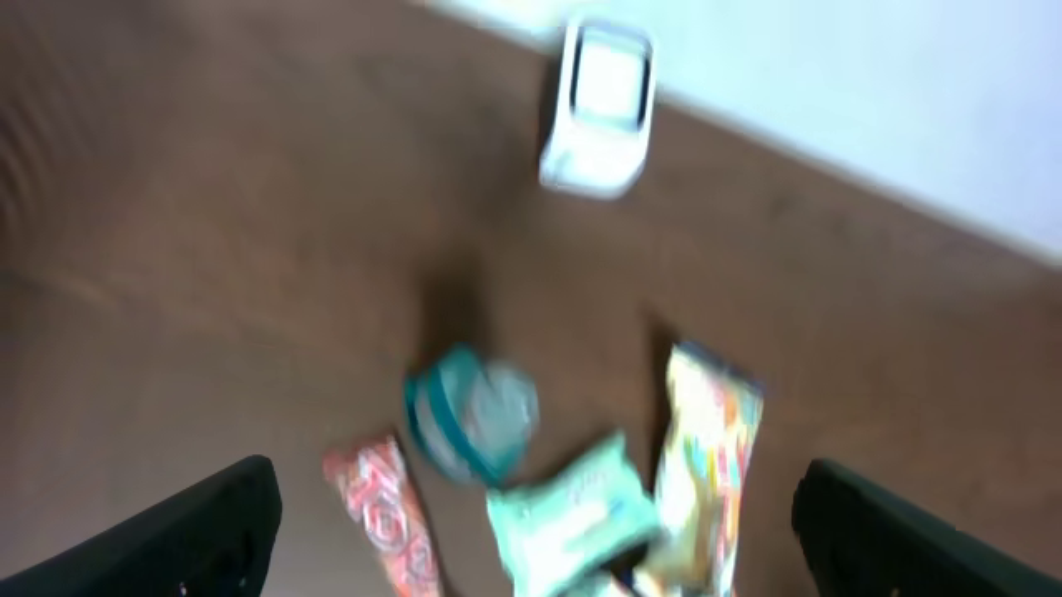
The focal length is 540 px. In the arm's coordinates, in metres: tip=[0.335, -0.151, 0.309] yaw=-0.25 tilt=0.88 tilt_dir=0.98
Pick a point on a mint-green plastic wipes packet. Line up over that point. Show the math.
Mint-green plastic wipes packet: at (566, 523)
Spot straight below the gripper: (361, 493)
Offset right in the image ~ 0.142 m
Offset up in the image ~ -0.018 m
Image right, in the arm's axes = (cos(yaw), sin(yaw)) = (cos(-0.25), sin(-0.25)) = (0.969, -0.247)
Image up, in the arm's axes = (-sin(yaw), cos(yaw)) = (0.247, 0.969)
Move = offset right * image right + offset up * image up = 0.142 * (0.969, -0.247) + (-0.018) * (0.247, 0.969) = (0.133, -0.053) m
Target = tip + move = (0.335, -0.151) + (0.133, -0.053) = (0.468, -0.204) m
Distance to move = sqrt(0.133**2 + (-0.053)**2) = 0.143 m
Already lined up (within 0.02 m)? 0.143 >= 0.02, so no
